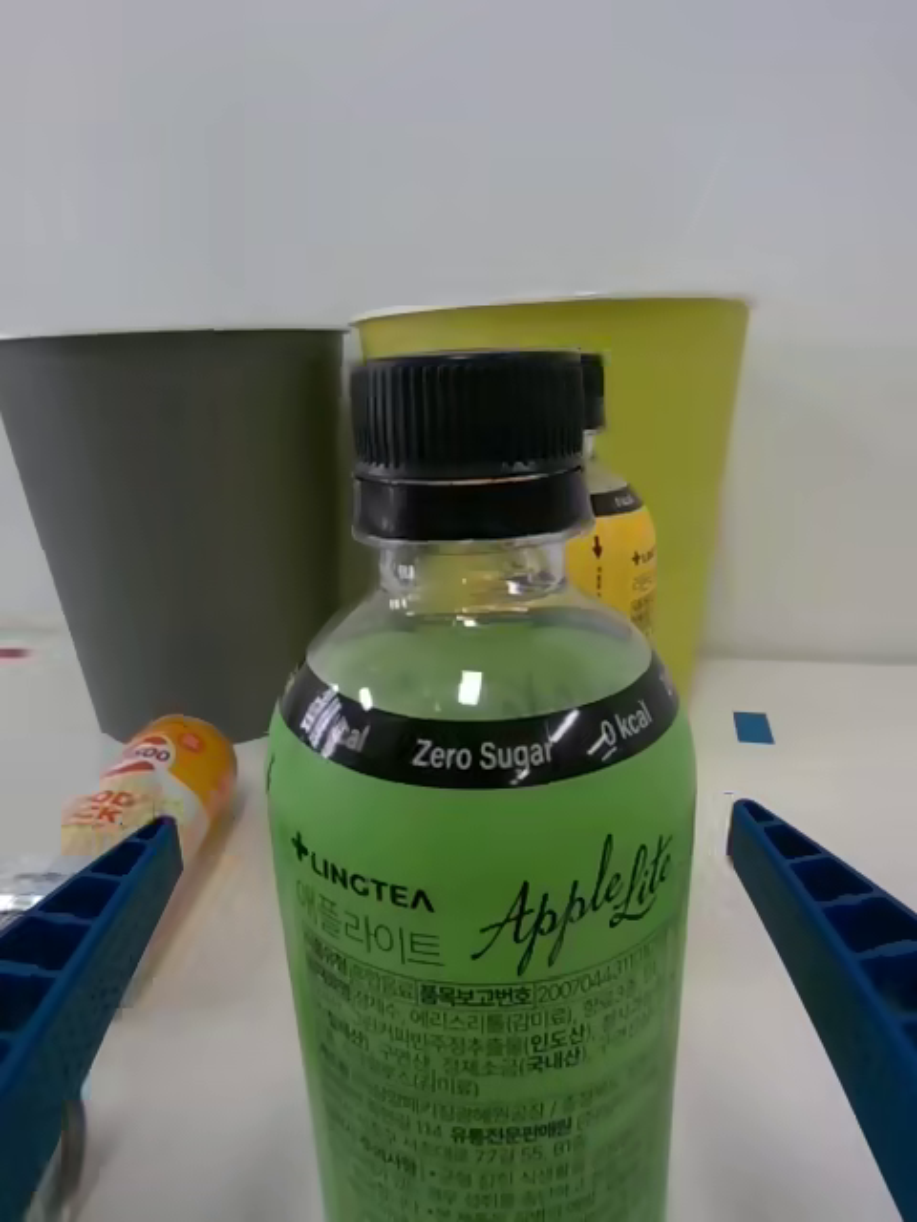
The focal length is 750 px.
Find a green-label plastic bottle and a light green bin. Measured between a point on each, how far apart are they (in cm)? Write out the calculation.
Green-label plastic bottle: pixel (488, 919), depth ≈ 8.5 cm
Light green bin: pixel (677, 440), depth ≈ 33.5 cm
Difference in the image plane ≈ 14.7 cm
Depth difference = 33.5 − 8.5 = 25.0 cm
Straight-line distance = √(difference in the image plane² + depth difference²) = √(14.7² + 25.0²) = 29.0 cm
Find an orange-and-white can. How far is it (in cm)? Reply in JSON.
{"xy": [142, 785], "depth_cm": 29.6}
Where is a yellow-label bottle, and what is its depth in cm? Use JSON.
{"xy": [621, 543], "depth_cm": 20.9}
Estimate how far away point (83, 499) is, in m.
0.369
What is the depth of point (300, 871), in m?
0.094
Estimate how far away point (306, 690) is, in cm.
9.7
